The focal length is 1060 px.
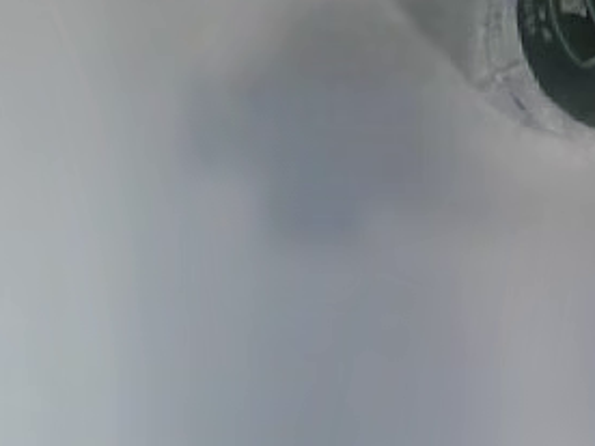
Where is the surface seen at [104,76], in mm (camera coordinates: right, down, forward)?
(-49, -37, 276)

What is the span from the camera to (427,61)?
295 millimetres

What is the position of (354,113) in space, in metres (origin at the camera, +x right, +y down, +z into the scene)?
(0.016, -0.030, 0.290)

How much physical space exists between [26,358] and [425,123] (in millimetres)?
123

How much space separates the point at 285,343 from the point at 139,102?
0.241 ft

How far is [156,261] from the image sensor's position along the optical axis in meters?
0.275

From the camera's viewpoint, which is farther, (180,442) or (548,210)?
(548,210)

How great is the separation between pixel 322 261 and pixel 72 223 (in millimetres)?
66

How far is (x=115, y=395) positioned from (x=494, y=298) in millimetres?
107

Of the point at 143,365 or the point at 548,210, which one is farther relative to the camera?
the point at 548,210

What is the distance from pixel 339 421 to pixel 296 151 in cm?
7.3

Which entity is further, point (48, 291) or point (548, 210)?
point (548, 210)

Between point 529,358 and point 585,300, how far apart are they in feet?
0.078

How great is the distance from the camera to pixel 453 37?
29.8 centimetres

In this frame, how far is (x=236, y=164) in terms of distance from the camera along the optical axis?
0.923 feet

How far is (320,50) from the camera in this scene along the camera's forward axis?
0.949 ft

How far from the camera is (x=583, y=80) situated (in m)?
0.255

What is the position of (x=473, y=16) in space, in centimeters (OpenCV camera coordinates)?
(4.9, -5.7, 29.9)

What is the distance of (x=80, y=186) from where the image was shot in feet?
0.893

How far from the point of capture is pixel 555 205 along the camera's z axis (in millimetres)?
300

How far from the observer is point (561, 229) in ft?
0.984
